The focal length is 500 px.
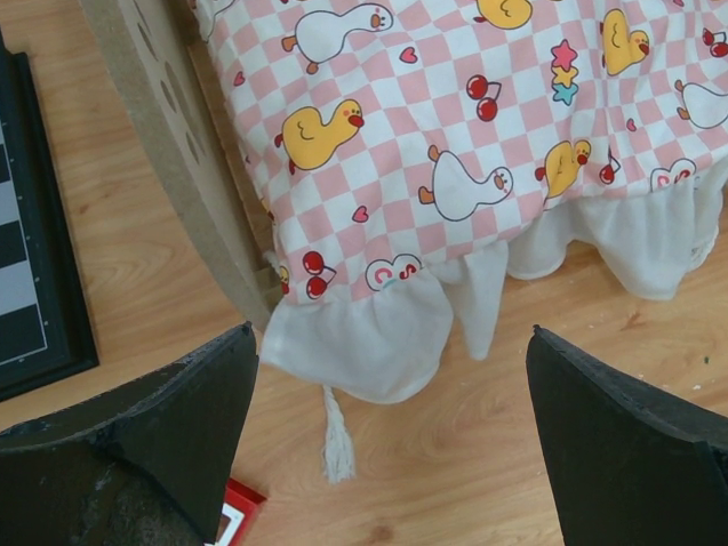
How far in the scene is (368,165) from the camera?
25.7 centimetres

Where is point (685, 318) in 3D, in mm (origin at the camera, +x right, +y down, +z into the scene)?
(273, 38, 399)

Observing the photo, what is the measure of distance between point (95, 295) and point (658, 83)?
45.1 centimetres

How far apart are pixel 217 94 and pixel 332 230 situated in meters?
0.242

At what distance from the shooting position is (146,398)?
91 mm

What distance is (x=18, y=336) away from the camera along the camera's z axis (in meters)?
0.368

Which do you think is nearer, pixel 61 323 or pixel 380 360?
pixel 380 360

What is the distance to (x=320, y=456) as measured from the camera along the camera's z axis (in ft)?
1.227

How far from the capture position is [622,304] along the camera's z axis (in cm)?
40.4

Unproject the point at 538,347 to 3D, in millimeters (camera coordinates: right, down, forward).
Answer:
(49, 21, 134)

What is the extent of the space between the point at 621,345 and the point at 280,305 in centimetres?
28.5

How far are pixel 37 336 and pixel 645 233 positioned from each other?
435 millimetres

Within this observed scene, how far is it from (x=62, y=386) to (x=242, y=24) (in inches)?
11.88

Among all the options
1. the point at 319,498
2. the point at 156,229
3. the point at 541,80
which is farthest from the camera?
the point at 156,229

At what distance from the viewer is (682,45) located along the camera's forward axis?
1.038ft

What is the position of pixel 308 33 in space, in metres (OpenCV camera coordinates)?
(-0.032, -0.138, 0.287)

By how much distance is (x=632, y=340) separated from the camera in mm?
394

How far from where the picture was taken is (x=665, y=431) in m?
0.073

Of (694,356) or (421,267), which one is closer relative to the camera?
(421,267)

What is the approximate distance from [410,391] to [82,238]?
308 mm

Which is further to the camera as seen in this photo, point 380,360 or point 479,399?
point 479,399

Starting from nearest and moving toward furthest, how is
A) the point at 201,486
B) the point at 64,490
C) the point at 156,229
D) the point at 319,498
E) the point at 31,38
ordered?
the point at 64,490
the point at 201,486
the point at 319,498
the point at 156,229
the point at 31,38

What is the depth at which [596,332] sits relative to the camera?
397 mm
